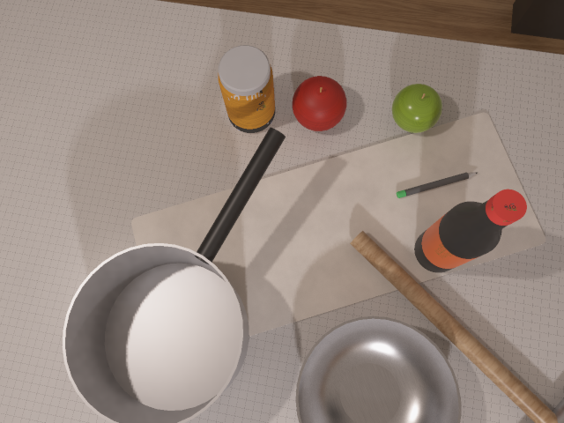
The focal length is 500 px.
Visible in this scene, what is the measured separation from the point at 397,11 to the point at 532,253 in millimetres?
1318

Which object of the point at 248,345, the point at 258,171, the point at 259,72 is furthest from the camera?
the point at 248,345

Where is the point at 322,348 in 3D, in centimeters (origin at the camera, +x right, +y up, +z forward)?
(5.0, -16.9, 61.5)

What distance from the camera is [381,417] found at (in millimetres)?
621

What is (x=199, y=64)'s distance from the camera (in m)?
0.756

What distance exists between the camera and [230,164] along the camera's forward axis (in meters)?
0.714

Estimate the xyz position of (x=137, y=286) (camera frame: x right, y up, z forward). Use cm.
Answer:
(-19.4, -10.2, 66.5)

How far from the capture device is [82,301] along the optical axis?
571 mm

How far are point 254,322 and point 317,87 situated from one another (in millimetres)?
323

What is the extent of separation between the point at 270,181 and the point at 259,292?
0.155 meters

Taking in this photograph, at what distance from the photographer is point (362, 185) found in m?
0.699

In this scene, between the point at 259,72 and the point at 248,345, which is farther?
the point at 248,345

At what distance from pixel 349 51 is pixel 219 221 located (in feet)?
1.191

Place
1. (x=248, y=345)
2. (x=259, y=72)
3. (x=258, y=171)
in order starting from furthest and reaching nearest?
(x=248, y=345), (x=259, y=72), (x=258, y=171)

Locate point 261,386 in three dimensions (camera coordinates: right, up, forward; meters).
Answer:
(-0.027, -0.224, 0.637)

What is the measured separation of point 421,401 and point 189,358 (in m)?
0.296

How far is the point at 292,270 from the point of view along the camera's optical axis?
2.200ft

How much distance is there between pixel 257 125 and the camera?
0.698m

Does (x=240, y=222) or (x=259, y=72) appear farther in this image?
(x=240, y=222)

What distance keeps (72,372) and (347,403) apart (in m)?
0.330

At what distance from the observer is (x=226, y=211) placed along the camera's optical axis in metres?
0.564

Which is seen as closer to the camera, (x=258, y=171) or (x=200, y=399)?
(x=258, y=171)

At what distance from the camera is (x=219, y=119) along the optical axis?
28.83 inches
